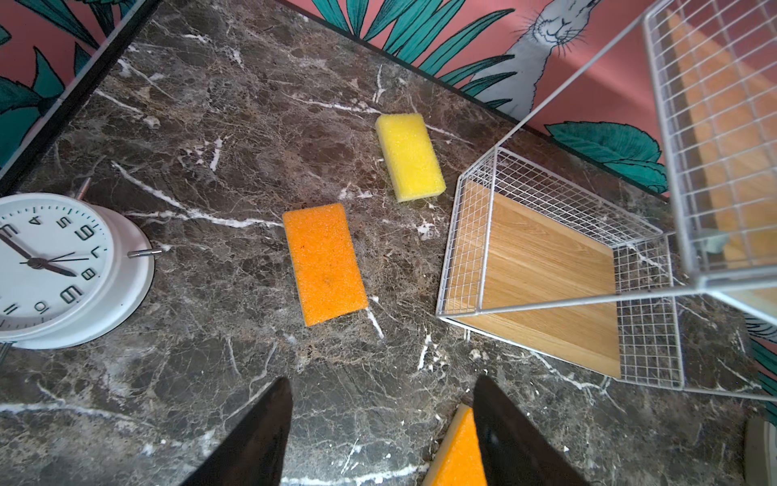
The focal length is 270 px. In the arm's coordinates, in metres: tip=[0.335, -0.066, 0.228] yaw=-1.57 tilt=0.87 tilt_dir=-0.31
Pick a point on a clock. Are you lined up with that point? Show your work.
Clock: pixel (74, 286)
Spot straight below the gripper: (313, 357)
Error right in the image ≈ -0.187 m
Error up in the image ≈ 0.053 m
Image right, in the arm's axes = (cos(yaw), sin(yaw)) = (cos(-1.57), sin(-1.57)) = (0.001, -1.000)
Image up, in the arm's axes = (-sin(yaw), cos(yaw)) = (1.000, 0.001)
Move = error right × image right + error up × image up = -0.187 × (0.001, -1.000) + 0.053 × (1.000, 0.001) = (0.053, 0.187) m
Target = tip + move = (0.335, -0.066) + (0.053, 0.187) = (0.388, 0.121) m
Distance to move = √(0.053² + 0.187²) = 0.194 m
Lined up (within 0.02 m)? 0.194 ≥ 0.02, so no
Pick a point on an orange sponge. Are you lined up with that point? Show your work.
Orange sponge: pixel (330, 286)
Spot straight below the gripper: (313, 357)
Error right in the image ≈ 0.011 m
Error up in the image ≈ 0.067 m
Image right, in the arm's axes = (cos(yaw), sin(yaw)) = (cos(-1.57), sin(-1.57)) = (0.001, -1.000)
Image up, in the arm's axes = (-sin(yaw), cos(yaw)) = (1.000, 0.001)
Move = error right × image right + error up × image up = 0.011 × (0.001, -1.000) + 0.067 × (1.000, 0.001) = (0.067, -0.011) m
Target = tip + move = (0.335, -0.066) + (0.067, -0.011) = (0.402, -0.077) m
Distance to move = √(0.067² + (-0.011)²) = 0.068 m
Lined up (within 0.02 m)? 0.068 ≥ 0.02, so no
